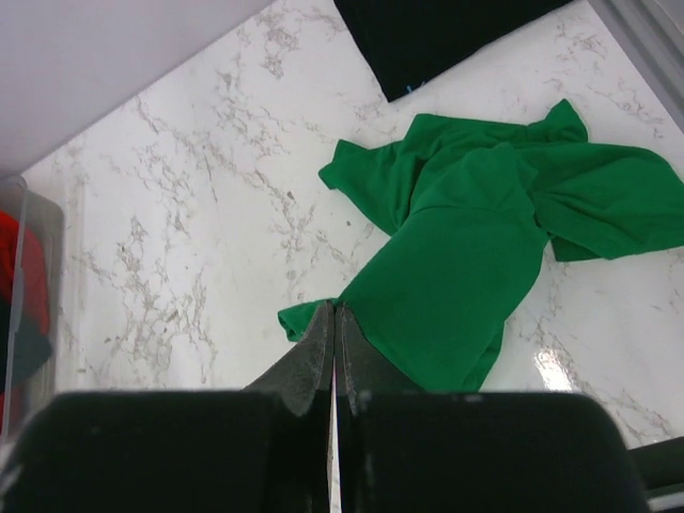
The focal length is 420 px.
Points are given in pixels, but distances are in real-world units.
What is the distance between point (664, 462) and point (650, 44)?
0.399 metres

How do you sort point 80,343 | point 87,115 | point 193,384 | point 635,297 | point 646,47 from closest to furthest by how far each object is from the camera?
1. point 635,297
2. point 646,47
3. point 193,384
4. point 80,343
5. point 87,115

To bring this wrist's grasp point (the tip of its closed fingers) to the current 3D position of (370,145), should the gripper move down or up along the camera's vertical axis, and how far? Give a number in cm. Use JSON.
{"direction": "up", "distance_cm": 16.0}

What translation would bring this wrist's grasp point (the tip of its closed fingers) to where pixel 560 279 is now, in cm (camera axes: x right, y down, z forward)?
(21.9, 0.1, 26.0)

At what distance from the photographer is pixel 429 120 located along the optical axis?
0.476 m

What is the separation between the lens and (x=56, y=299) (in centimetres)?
68.1

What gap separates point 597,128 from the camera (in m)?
0.424

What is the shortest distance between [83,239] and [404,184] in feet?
1.797

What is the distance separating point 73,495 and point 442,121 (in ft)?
1.626

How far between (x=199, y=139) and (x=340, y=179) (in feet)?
0.878

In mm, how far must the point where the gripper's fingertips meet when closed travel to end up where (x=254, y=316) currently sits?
401

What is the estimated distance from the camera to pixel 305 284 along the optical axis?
1.688ft

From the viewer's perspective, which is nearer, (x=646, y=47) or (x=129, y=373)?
(x=646, y=47)

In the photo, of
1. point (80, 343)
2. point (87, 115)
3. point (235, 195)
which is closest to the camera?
point (235, 195)

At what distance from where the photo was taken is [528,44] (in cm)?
46.9

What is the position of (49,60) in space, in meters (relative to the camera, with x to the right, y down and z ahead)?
(-0.432, -0.294, 0.615)

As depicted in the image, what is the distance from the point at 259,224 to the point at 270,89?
0.668 feet

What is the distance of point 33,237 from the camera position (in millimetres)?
693

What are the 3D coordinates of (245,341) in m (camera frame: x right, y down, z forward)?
(-0.120, 0.106, 0.530)

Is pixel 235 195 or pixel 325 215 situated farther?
pixel 235 195

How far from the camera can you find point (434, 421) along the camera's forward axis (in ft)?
0.106

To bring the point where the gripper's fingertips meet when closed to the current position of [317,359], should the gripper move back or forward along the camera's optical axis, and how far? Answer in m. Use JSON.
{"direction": "back", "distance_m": 0.054}

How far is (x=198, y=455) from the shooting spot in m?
0.031

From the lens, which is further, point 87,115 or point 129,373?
point 87,115

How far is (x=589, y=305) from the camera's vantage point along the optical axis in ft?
1.298

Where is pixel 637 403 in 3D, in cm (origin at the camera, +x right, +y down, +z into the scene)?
(26.4, 12.9, 36.6)

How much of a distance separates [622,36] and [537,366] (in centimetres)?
35.4
